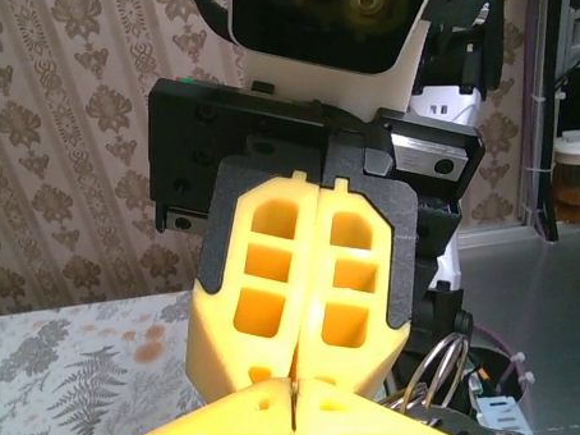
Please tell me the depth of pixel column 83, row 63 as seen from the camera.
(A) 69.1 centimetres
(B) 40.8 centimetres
(A)

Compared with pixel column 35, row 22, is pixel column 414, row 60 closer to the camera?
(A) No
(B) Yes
(B)

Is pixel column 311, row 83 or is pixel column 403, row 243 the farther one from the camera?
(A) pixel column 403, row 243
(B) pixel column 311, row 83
(B)

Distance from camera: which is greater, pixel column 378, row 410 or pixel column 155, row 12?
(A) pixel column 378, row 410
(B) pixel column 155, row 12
(B)

